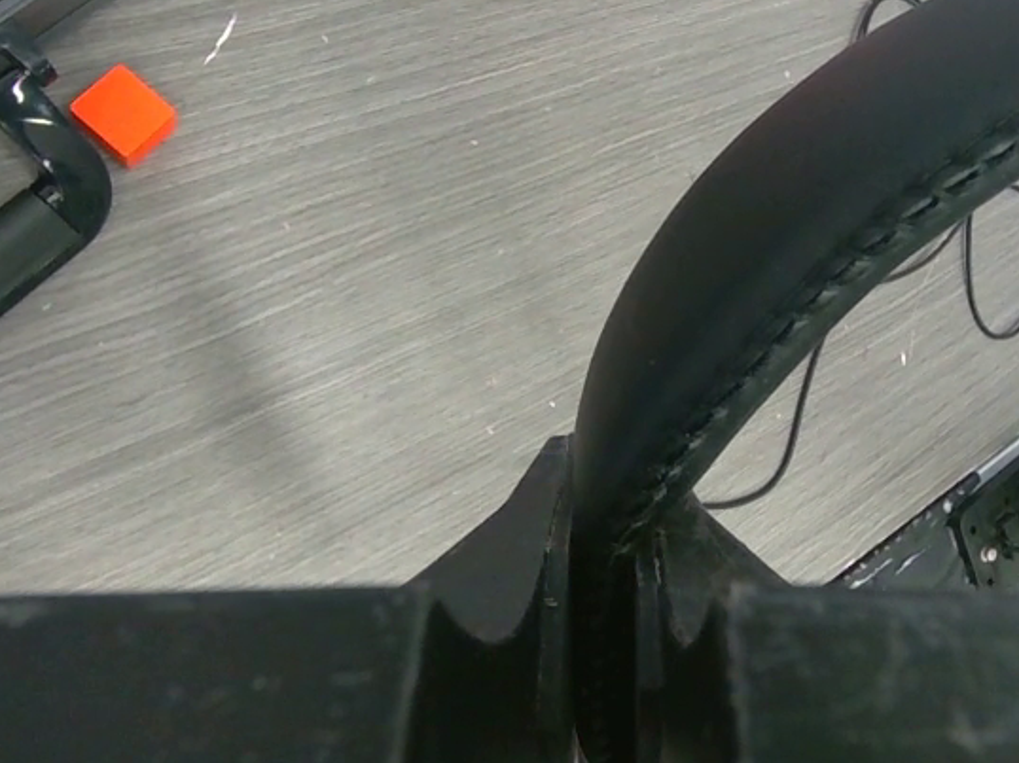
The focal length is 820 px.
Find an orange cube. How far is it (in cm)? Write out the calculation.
Pixel: (129, 118)
Edges: (99, 140), (150, 89)
Span in pixels = √((150 - 99)² + (140 - 89)²) = 72 px
Physical span ≈ 2.6 cm
Distance = focal length · physical span / span in pixels = 820 · 2.6 / 72 = 29.6 cm
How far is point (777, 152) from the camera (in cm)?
9.1
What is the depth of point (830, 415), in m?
0.498
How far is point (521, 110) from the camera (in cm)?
40.5
